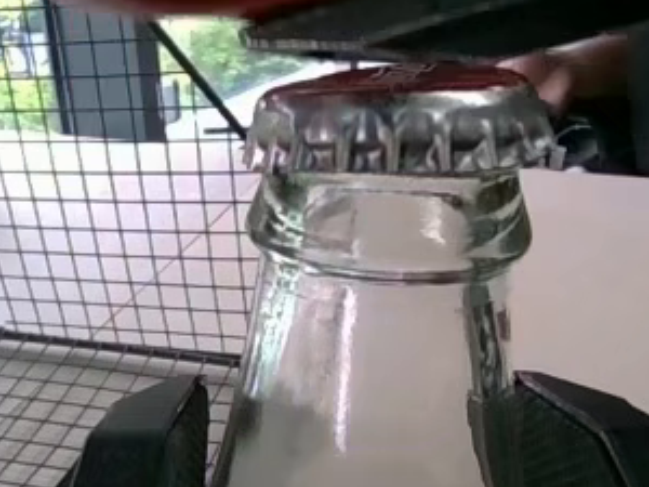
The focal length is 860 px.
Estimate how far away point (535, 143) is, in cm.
9.0
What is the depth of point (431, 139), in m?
0.087
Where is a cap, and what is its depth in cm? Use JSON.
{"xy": [403, 120], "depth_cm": 8.6}
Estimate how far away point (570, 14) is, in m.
0.133
